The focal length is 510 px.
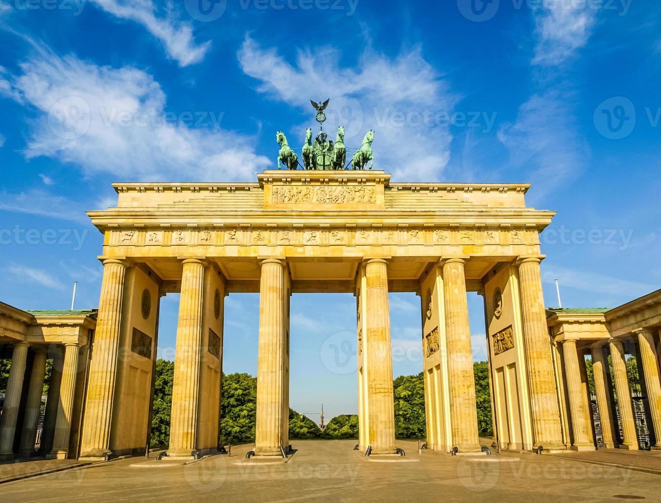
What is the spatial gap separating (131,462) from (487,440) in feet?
97.8

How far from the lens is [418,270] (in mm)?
36781

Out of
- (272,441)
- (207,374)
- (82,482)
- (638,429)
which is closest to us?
(82,482)

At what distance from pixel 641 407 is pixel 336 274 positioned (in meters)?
41.5

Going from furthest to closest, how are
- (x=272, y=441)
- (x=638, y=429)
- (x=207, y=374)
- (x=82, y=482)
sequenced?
1. (x=638, y=429)
2. (x=207, y=374)
3. (x=272, y=441)
4. (x=82, y=482)

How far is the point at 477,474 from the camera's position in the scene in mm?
19062

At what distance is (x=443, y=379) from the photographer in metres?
30.9

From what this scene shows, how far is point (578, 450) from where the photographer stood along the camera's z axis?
3134cm

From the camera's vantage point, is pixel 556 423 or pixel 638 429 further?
pixel 638 429

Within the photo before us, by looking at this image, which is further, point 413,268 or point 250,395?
point 250,395

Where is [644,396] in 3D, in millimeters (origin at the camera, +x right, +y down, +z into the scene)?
(21284, 9817, 34688)

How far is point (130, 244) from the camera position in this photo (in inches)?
1233

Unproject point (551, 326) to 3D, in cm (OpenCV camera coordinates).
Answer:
(1580, 537, 3656)

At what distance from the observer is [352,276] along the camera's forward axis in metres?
38.8

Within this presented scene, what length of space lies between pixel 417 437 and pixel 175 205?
156 feet

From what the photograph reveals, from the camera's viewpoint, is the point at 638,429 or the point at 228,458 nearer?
the point at 228,458

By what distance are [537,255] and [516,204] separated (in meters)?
4.36

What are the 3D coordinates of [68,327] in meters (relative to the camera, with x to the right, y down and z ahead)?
(-16.89, 4.88, 33.03)

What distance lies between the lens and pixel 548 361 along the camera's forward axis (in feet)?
97.6

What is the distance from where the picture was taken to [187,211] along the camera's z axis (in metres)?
31.6

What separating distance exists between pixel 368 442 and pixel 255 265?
43.2ft

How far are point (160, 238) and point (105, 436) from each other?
11.6m

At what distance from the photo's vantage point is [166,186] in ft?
111
